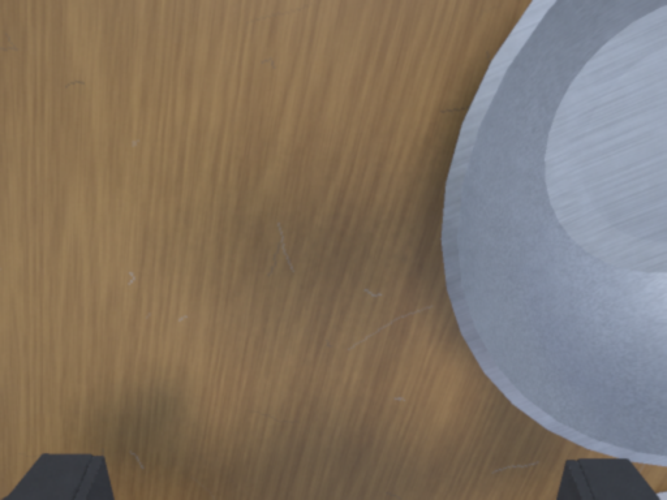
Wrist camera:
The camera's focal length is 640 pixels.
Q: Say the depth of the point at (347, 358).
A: 188 mm
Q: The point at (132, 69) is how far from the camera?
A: 151 mm
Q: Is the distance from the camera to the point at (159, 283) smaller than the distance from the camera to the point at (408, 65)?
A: no
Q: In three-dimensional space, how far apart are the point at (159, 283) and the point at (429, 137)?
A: 82 mm
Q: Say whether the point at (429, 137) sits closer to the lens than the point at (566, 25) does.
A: no
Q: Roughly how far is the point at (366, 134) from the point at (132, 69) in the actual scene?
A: 57 mm
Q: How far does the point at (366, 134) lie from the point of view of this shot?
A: 157 mm
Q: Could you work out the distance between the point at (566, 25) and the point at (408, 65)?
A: 36 mm
